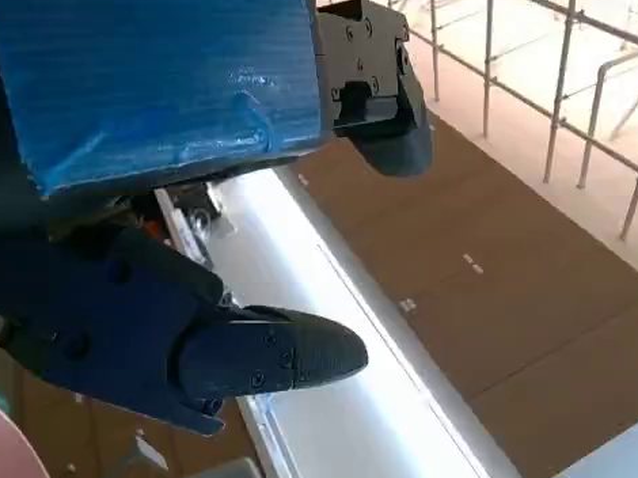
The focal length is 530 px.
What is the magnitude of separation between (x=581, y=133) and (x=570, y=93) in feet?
0.81

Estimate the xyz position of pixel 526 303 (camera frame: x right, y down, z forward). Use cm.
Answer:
(80.1, 25.0, 203.7)

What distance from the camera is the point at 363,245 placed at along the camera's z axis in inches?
97.20

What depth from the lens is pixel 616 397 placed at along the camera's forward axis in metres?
1.71

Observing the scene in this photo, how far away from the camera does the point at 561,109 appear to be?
3.05 m

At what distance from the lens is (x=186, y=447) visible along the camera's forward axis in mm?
1864

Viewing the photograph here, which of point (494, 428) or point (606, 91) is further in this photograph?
point (606, 91)

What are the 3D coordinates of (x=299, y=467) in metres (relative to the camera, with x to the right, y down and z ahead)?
(-0.074, 0.866, 2.004)

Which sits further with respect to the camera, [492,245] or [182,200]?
[182,200]

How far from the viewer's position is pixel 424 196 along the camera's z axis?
101.70 inches

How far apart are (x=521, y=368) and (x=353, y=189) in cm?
125.2

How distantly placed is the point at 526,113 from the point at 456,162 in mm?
931

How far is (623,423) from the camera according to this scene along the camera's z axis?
5.420 ft

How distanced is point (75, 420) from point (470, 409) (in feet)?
4.82

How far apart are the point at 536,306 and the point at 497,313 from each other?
14.9 centimetres

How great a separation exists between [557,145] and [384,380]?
1816 millimetres

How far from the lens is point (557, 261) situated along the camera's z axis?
213.1 centimetres

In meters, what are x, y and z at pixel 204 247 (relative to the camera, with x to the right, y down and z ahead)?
(-0.649, 0.051, 3.036)

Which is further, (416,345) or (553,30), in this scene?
(553,30)

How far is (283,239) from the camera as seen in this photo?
297.5 cm

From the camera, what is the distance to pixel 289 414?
2.16m
